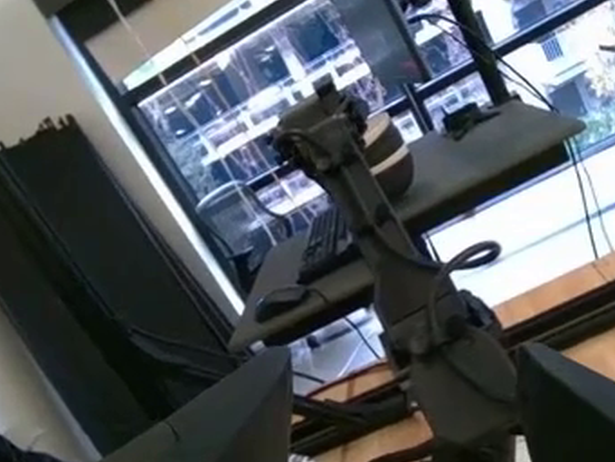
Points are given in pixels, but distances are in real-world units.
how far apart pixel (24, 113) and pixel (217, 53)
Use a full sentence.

Going straight from pixel (24, 113) to pixel (217, 53) covers 1.11 metres.

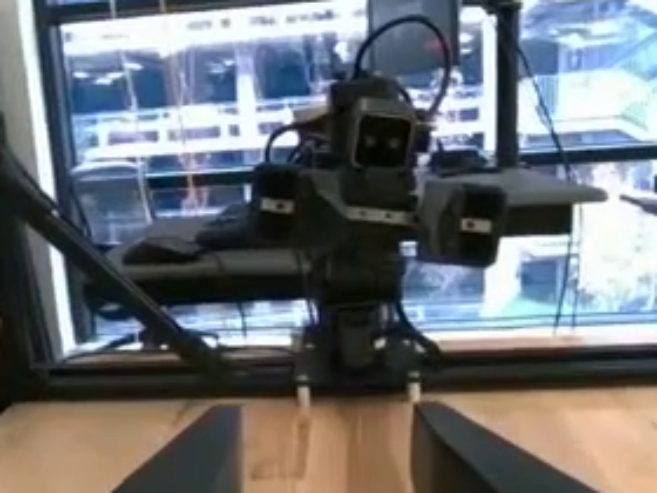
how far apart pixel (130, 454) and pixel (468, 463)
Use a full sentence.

Going straight from pixel (130, 454) to pixel (468, 463) covers 0.59 metres.

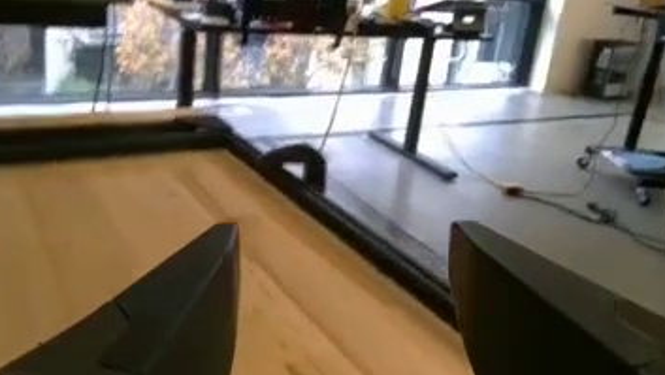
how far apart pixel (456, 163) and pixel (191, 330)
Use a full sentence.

Going straight from pixel (456, 163) to pixel (191, 330) covers 3.44 metres.

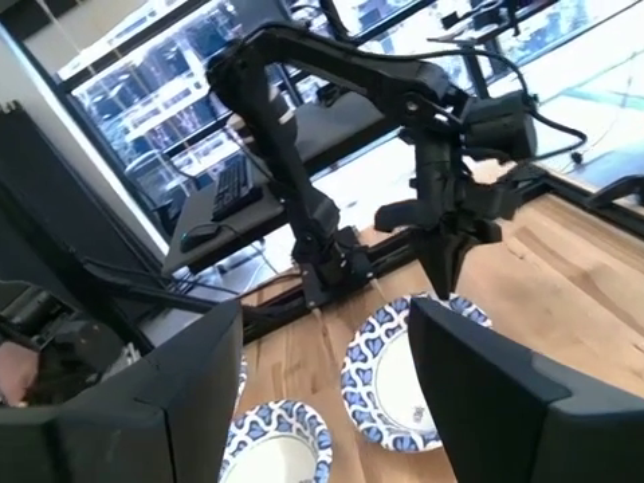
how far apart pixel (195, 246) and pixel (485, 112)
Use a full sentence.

Going straight from pixel (195, 246) to pixel (485, 112) covers 0.78 metres.

